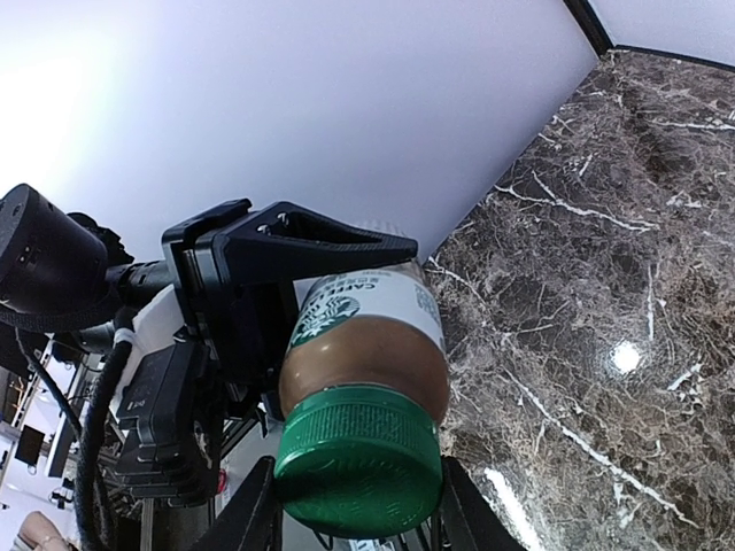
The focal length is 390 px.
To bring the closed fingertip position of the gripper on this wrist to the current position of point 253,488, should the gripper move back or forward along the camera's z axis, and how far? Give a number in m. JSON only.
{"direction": "back", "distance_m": 0.019}

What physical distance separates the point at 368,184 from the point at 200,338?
0.484m

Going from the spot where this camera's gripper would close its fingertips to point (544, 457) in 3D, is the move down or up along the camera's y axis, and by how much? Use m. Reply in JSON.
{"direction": "down", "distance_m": 0.132}

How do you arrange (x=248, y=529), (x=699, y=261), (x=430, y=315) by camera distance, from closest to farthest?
(x=248, y=529)
(x=430, y=315)
(x=699, y=261)

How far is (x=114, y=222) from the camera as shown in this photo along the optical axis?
53.3 cm

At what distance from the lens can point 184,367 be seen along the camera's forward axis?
0.369 ft

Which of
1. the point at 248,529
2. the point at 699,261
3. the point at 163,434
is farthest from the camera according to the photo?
the point at 699,261

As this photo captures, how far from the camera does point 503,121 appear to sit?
1.965 ft

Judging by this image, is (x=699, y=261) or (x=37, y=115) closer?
(x=699, y=261)

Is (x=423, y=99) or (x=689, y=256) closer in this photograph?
(x=689, y=256)

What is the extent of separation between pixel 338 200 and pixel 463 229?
0.205 meters

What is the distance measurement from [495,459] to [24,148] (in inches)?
30.50

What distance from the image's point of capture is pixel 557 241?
18.02 inches

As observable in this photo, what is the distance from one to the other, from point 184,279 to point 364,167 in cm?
47.7

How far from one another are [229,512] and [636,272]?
438 mm

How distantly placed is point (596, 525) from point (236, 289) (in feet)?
1.192

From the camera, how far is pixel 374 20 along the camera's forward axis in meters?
0.481

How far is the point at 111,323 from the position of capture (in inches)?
7.13

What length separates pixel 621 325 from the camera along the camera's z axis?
343 mm

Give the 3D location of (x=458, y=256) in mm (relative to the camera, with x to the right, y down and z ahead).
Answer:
(157, -31, 591)

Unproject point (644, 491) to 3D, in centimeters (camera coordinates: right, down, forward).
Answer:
(25.3, 18.9, 24.5)

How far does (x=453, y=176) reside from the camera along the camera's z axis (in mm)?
631

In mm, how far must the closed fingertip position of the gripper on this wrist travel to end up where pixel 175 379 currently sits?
60

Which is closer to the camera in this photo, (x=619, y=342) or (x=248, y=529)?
(x=248, y=529)

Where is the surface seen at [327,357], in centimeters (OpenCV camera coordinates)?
(-0.8, 2.2, 10.5)

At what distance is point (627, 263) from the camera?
0.365 m

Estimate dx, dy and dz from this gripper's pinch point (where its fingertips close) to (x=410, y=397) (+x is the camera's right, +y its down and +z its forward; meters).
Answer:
(0.014, -0.020, 0.006)
